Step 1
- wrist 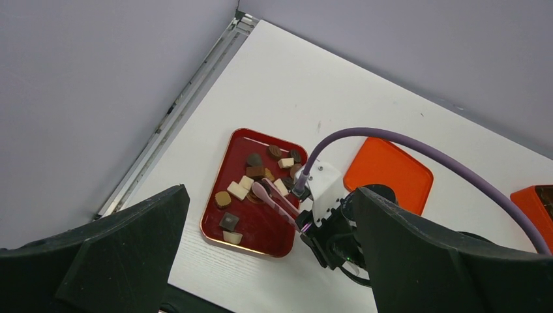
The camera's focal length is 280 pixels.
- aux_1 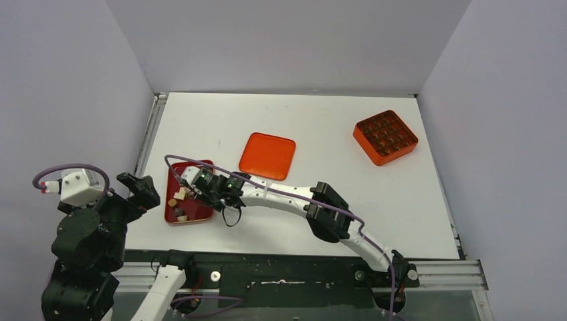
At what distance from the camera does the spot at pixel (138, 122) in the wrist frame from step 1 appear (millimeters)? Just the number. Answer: 539
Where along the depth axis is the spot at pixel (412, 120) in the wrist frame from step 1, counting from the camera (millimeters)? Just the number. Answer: 770
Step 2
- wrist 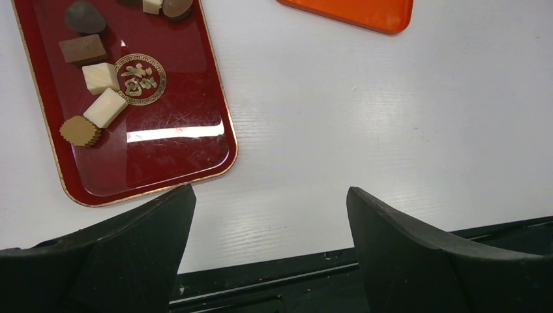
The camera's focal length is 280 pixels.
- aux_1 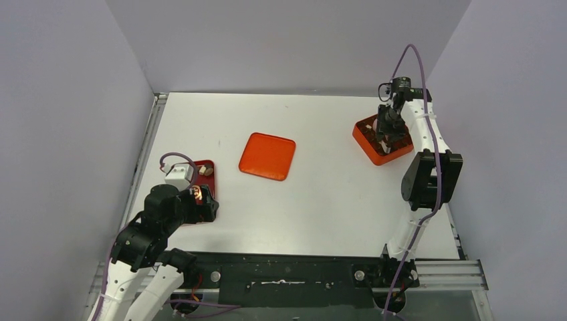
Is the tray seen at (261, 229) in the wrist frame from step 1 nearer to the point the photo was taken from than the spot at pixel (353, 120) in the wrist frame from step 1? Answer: Yes.
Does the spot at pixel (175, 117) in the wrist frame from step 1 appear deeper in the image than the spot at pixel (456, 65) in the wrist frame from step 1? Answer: No.
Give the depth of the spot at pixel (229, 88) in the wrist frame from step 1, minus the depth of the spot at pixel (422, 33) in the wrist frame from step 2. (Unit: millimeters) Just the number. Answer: 288
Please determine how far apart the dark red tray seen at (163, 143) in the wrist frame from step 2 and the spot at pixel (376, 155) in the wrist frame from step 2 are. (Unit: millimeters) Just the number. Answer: 252
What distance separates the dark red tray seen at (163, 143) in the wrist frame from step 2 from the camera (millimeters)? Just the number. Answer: 298
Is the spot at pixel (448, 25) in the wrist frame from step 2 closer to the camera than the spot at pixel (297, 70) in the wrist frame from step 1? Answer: Yes.
